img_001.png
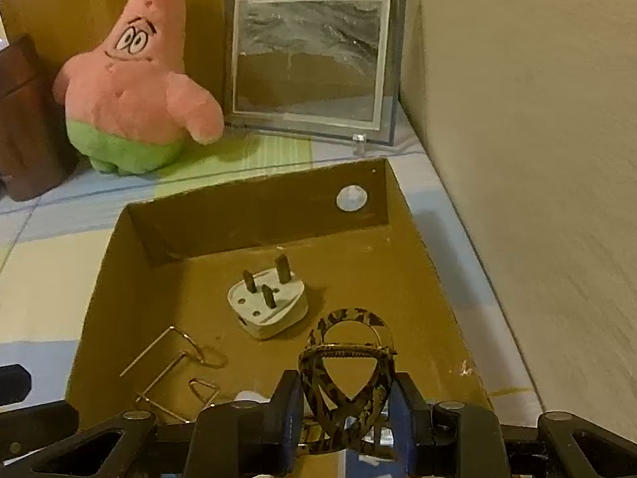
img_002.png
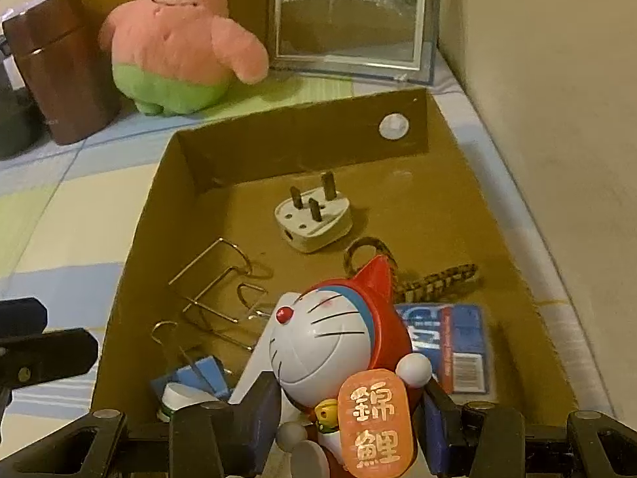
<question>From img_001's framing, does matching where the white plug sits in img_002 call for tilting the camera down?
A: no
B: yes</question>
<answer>B: yes</answer>
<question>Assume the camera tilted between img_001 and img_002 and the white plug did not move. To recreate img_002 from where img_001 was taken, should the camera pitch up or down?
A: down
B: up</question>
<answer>A: down</answer>
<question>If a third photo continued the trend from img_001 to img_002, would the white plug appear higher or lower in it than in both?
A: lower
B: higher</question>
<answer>B: higher</answer>
